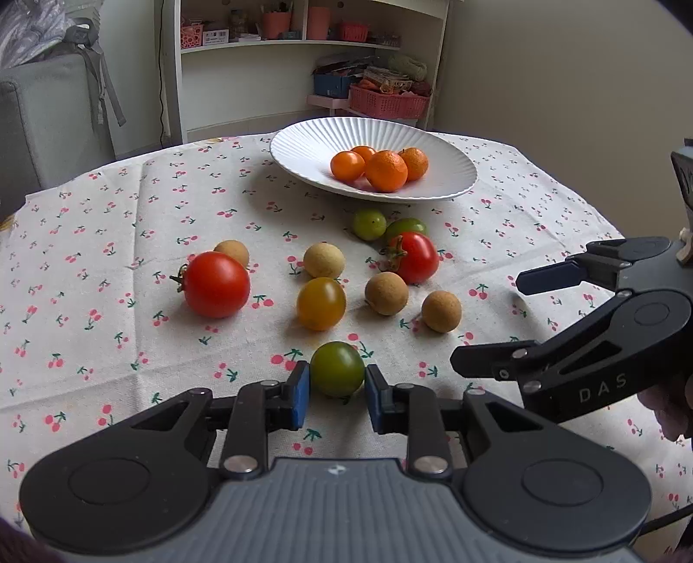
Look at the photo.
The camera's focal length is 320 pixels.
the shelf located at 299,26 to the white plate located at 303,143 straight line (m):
0.99
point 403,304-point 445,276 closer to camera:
point 403,304
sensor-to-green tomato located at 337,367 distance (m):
0.14
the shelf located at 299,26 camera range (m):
0.87
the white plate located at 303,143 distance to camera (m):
0.32
